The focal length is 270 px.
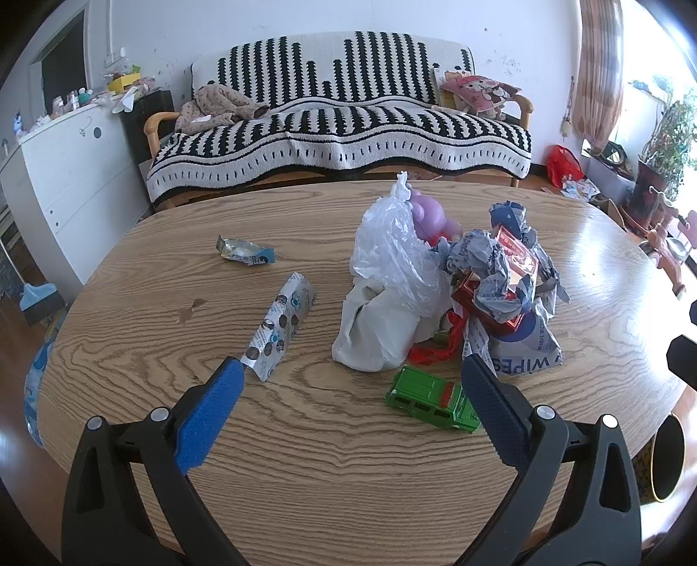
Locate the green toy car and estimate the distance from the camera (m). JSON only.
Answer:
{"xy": [431, 399], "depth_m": 0.170}

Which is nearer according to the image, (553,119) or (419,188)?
(419,188)

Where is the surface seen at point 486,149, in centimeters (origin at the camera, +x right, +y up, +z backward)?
(54.8, 53.2, -87.9)

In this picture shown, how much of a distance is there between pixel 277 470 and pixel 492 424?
158 mm

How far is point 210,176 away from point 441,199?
0.826 metres

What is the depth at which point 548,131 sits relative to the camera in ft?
4.877

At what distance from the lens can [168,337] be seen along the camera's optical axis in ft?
0.785

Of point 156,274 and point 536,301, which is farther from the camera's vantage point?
point 156,274

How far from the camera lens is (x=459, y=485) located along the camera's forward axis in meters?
0.140

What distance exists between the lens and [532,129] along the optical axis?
58.77 inches

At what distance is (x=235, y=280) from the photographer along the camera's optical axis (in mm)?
300

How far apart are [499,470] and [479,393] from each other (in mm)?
131

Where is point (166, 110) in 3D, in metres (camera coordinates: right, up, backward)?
(-1.089, 1.018, -1.058)

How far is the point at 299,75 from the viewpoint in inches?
41.27

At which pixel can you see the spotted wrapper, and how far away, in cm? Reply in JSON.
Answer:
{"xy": [281, 327], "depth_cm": 22.5}

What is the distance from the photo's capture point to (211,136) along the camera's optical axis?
807mm

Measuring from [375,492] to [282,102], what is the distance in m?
1.468

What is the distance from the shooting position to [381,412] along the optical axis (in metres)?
0.189

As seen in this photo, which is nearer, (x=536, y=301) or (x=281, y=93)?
(x=536, y=301)
